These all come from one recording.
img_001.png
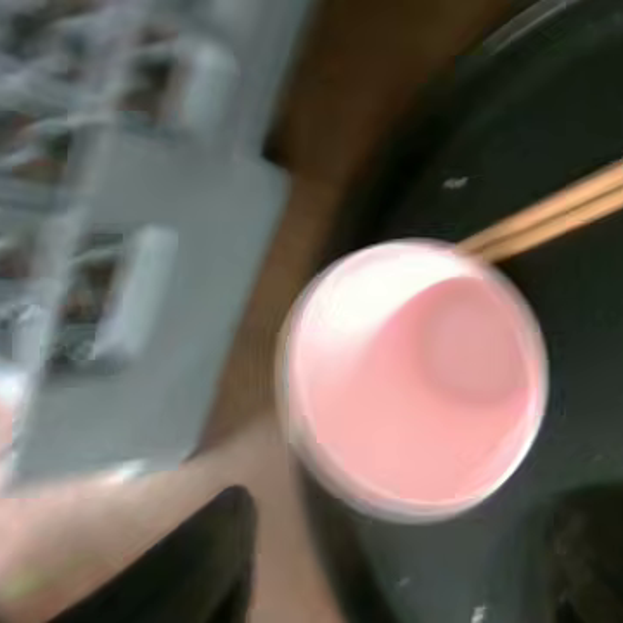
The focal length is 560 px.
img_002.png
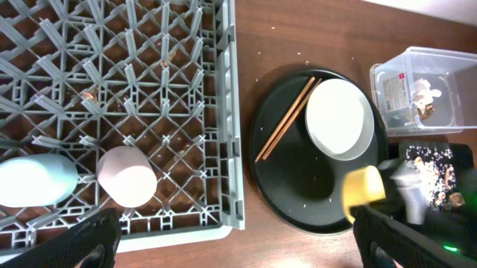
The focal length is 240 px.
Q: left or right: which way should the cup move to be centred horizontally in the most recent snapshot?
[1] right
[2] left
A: 1
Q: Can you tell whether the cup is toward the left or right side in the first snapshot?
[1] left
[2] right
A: 2
